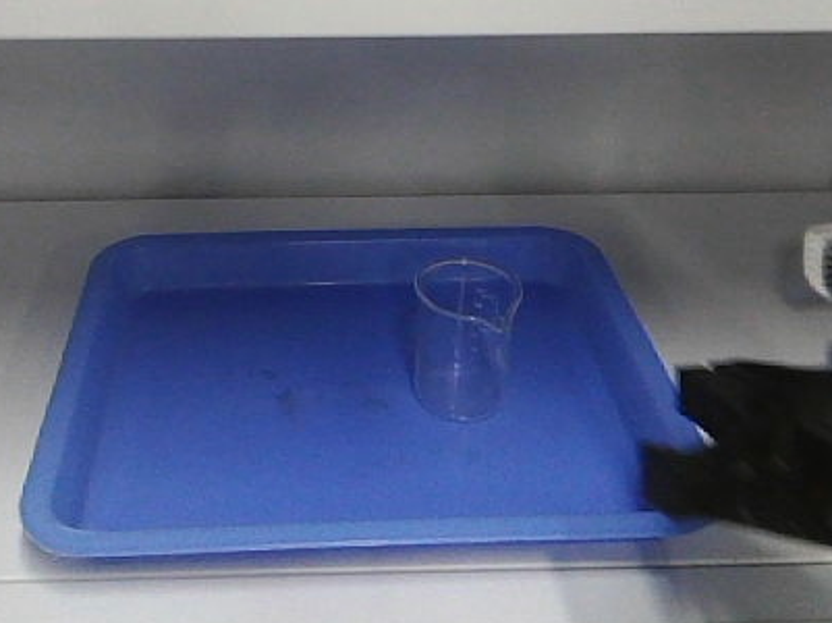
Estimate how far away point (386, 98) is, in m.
0.78
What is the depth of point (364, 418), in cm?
56.6
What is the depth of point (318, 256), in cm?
67.8
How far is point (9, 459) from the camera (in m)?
0.54
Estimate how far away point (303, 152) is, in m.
0.80
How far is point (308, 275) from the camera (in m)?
0.68
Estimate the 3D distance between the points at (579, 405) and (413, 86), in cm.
28.8
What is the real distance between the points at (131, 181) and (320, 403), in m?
0.30
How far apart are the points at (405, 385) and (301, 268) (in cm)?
12.2
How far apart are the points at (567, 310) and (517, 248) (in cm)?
5.3
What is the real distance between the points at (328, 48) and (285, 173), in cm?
11.0
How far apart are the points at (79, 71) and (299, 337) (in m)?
0.27
